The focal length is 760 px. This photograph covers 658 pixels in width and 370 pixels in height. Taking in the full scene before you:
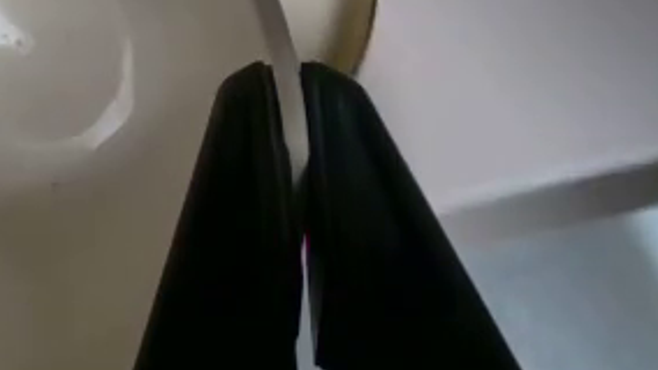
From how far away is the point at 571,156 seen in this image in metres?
0.21

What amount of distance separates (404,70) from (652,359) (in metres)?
0.46

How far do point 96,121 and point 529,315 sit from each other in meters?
0.51

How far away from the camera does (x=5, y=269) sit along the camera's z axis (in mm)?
164

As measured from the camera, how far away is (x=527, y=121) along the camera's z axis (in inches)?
8.33

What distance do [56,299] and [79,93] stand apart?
0.04 m

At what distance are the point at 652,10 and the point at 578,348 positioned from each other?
446 millimetres

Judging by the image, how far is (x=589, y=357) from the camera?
0.61m

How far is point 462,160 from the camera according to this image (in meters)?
0.21

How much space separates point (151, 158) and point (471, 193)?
0.09 meters

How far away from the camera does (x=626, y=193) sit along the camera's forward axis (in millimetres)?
462

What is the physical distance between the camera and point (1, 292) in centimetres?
16.2

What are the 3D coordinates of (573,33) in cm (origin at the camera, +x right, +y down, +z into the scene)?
(6.5, -4.1, 21.3)

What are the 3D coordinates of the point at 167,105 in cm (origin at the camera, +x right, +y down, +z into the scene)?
(-3.4, -1.7, 15.7)

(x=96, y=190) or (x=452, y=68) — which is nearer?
(x=96, y=190)

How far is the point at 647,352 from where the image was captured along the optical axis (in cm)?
60.2

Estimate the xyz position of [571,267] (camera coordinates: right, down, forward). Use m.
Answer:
(0.182, 0.061, 0.620)

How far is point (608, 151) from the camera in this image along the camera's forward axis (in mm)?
208

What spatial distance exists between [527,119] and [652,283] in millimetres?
444
